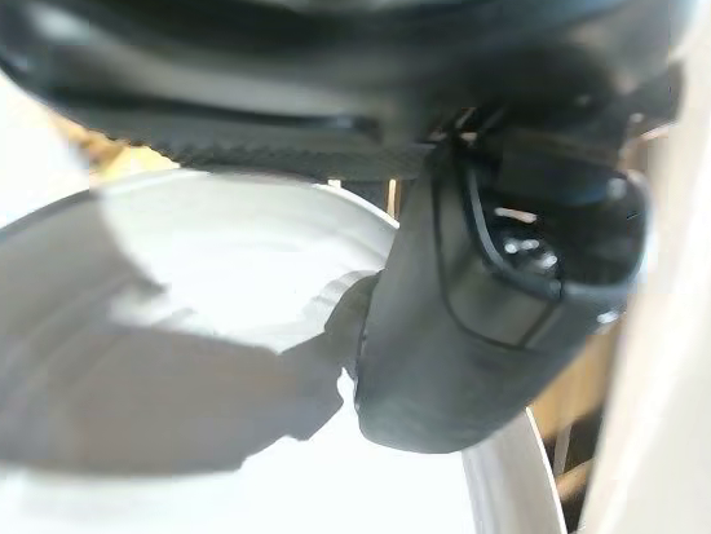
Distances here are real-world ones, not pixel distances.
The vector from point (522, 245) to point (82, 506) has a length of 102 millimetres.
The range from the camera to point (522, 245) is 44 millimetres.
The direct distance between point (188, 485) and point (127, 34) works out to 101 millimetres.
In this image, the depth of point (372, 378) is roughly 82 millimetres.
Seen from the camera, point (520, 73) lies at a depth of 42 millimetres.
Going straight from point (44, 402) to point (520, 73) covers 104 millimetres.
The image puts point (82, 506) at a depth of 82 millimetres.
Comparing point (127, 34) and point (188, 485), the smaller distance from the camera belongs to point (127, 34).
